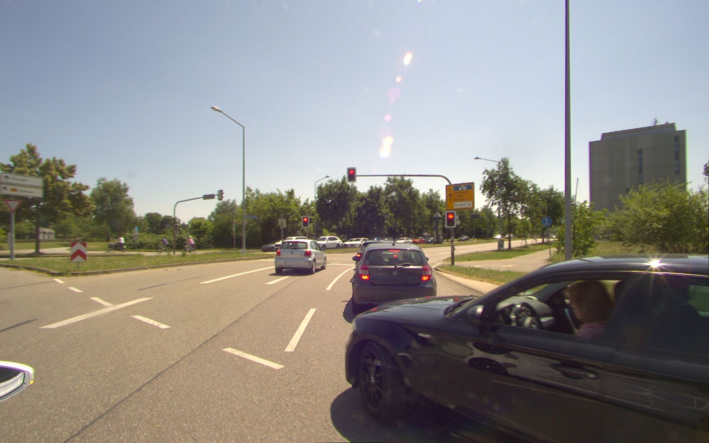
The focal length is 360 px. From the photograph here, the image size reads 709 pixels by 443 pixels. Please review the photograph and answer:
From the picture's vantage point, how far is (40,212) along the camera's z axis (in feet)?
118

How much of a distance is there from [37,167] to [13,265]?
74.6 feet

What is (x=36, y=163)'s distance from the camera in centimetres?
3549

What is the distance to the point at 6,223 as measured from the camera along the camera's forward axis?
42.9 m

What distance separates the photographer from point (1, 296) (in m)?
8.71

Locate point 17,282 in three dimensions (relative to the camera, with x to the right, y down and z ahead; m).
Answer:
(-10.42, 1.63, 11.22)

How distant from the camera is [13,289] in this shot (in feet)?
32.8

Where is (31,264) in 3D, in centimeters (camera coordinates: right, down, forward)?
(-1390, 150, 1561)

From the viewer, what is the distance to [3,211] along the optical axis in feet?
115

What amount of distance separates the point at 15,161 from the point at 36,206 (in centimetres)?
470

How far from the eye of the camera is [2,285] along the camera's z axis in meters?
10.7

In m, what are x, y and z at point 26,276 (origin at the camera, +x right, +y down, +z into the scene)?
(-11.73, 1.66, 12.96)

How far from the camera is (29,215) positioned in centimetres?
3646

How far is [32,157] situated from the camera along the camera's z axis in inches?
1402

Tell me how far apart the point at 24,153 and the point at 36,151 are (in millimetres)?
1237
